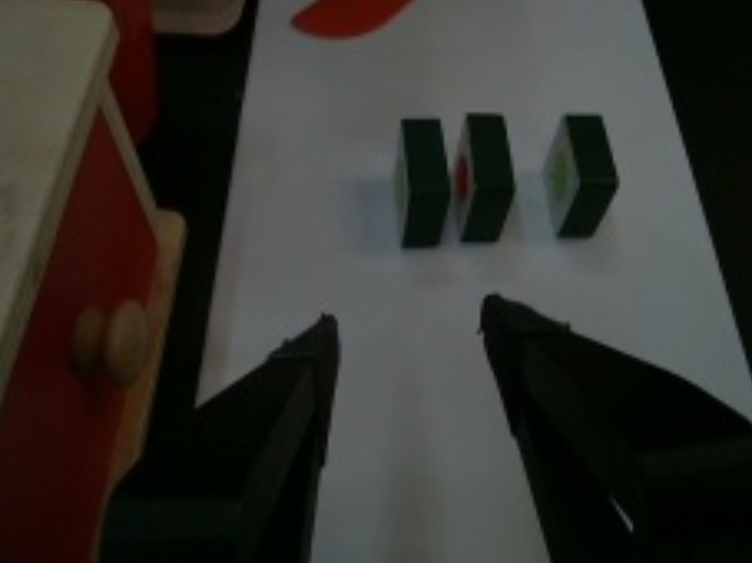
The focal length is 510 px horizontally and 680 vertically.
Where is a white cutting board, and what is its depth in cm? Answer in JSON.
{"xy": [422, 481], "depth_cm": 21.6}
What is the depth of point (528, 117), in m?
0.302
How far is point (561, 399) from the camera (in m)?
0.097
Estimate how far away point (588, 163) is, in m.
0.240
